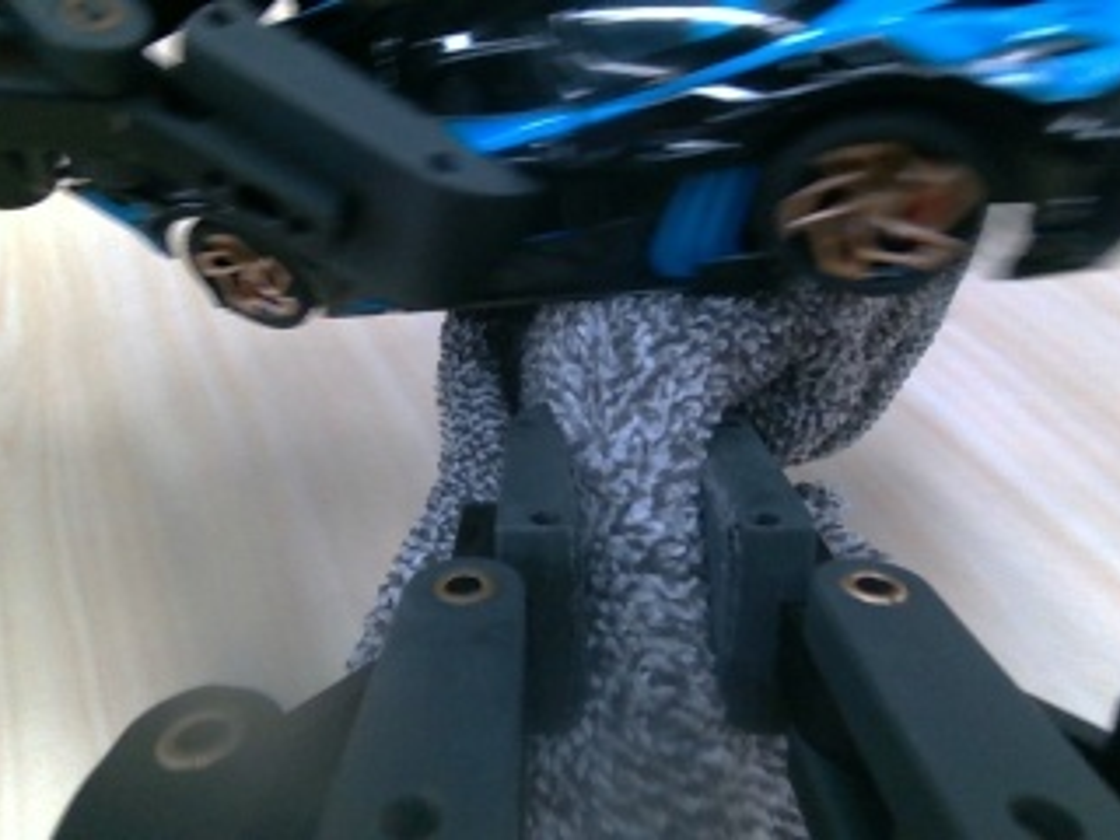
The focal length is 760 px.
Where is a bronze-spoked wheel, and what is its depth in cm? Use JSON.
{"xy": [880, 187], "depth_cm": 8.0}
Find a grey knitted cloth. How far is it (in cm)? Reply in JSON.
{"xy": [799, 358], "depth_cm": 9.6}
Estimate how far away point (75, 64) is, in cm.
7.2
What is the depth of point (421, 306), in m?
0.091
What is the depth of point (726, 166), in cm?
8.3
